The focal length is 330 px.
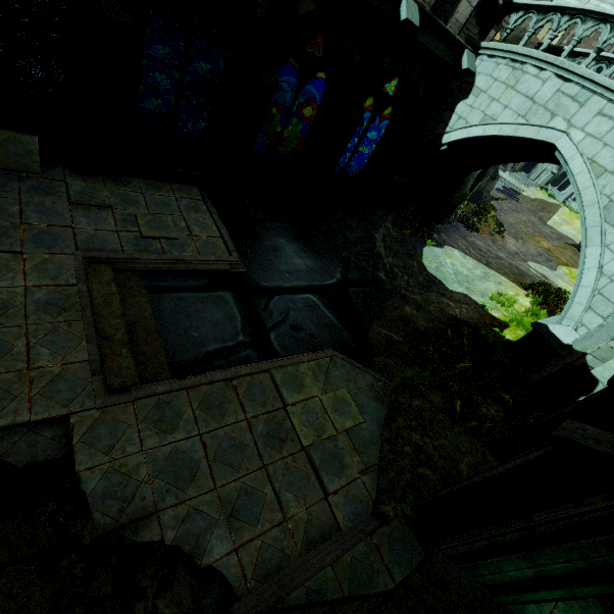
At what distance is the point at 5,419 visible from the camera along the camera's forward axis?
403cm

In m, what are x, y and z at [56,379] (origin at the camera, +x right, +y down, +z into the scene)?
(-3.58, 1.04, 4.61)

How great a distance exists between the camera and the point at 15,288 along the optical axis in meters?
5.22

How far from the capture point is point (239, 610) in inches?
150

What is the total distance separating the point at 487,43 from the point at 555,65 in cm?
235

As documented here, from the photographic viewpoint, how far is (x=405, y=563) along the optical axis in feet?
16.0

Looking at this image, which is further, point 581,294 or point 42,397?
point 581,294

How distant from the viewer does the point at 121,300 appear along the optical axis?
242 inches

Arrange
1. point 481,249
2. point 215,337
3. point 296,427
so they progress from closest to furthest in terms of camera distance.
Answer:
1. point 296,427
2. point 215,337
3. point 481,249

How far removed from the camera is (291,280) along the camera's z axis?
360 inches

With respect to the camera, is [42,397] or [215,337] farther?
[215,337]

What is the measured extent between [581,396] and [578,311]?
2308 mm

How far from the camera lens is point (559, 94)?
30.0ft

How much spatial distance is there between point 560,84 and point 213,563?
1339cm

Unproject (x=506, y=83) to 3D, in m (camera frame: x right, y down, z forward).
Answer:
(6.10, -6.86, 10.12)

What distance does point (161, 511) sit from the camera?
164 inches

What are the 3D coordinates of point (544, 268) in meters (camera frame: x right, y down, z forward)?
(15.63, -2.53, 21.75)

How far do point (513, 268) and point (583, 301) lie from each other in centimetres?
980

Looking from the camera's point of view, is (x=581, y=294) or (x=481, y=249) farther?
(x=481, y=249)

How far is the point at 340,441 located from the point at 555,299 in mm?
12724

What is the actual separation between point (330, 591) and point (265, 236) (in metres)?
8.45

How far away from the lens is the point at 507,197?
3365 cm

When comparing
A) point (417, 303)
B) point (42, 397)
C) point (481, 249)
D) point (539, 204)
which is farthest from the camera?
point (539, 204)
